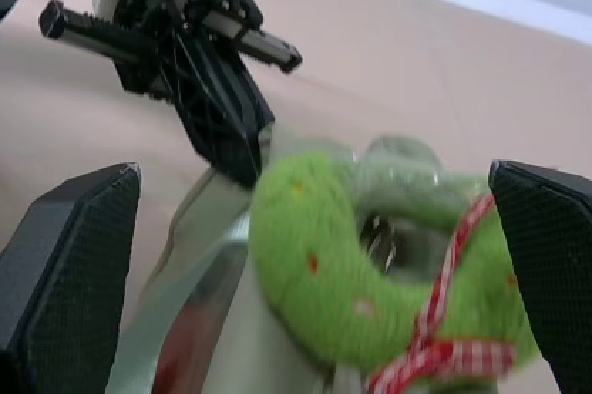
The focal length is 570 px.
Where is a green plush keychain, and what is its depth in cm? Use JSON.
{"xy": [454, 329], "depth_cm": 11.8}
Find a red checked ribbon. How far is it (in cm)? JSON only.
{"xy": [476, 357], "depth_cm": 11.5}
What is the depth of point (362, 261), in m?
0.125
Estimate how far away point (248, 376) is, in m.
0.116
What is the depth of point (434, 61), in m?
0.563
